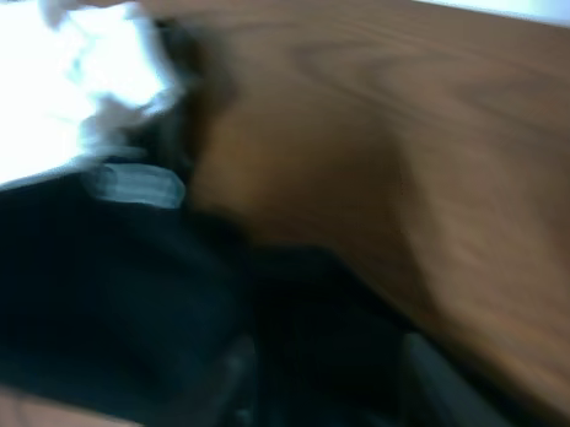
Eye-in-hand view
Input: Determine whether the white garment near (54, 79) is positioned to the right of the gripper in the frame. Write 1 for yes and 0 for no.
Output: 0
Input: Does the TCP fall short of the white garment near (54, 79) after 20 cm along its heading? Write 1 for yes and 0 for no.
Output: 1
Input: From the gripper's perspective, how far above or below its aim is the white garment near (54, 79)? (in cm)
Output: Around 3.8 cm up, I think.
